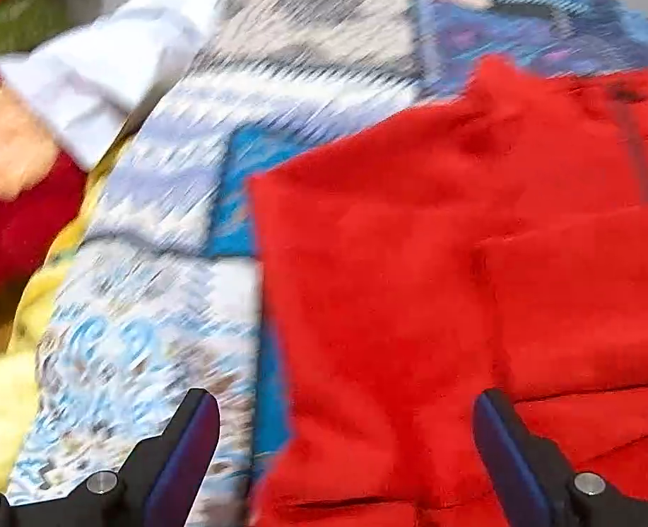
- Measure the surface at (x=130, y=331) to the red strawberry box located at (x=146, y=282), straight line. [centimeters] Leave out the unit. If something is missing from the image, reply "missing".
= missing
- At which pixel can you see the large red garment, and how far away, in centimeters? If something is missing from the image, reply "missing".
= (x=523, y=324), 22.2 cm
- Point to a white cloth. If something is missing from the image, reply "missing".
= (x=113, y=69)
- Roughly how far is the surface at (x=170, y=260) from the surface at (x=384, y=97) in the actual scene in centimeters? Leave out the unit.
= 22.3
- In this picture, how far from the camera is the surface at (x=254, y=180) in centimeters? Leave out the unit.
= 27.2
